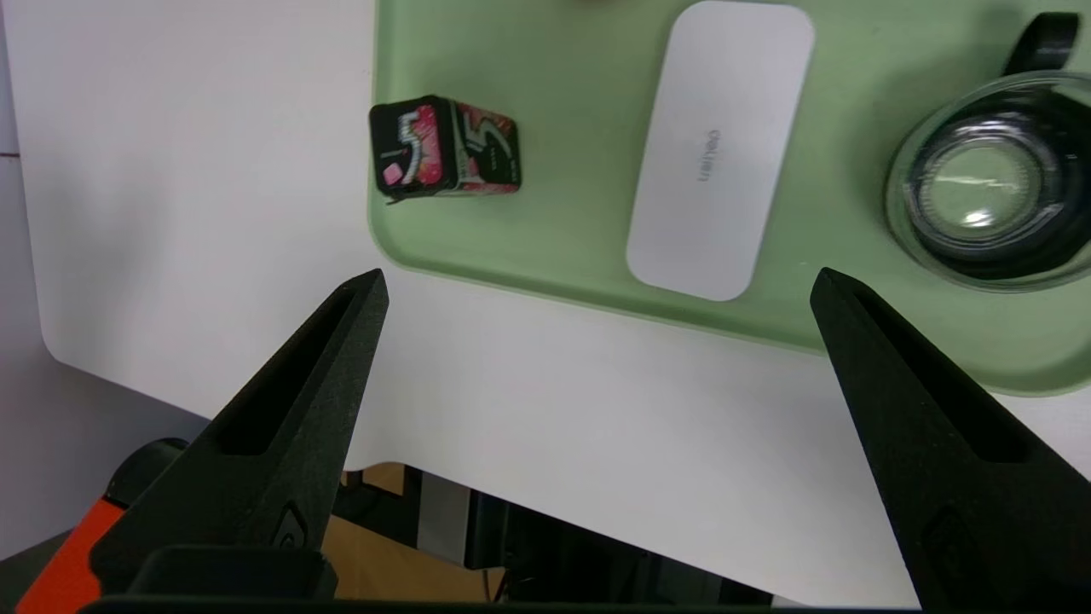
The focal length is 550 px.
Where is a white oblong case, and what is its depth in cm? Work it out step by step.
Location: (721, 146)
Opposite edges: (647, 129), (782, 161)
Size in pixels = √((782 - 647)² + (161 - 129)²) = 139 px
Real size ≈ 6.1 cm
Distance = focal length · real size / size in pixels = 550 · 6.1 / 139 = 24.1 cm
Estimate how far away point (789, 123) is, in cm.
23.2
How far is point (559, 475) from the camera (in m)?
0.343
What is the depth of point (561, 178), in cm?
30.8
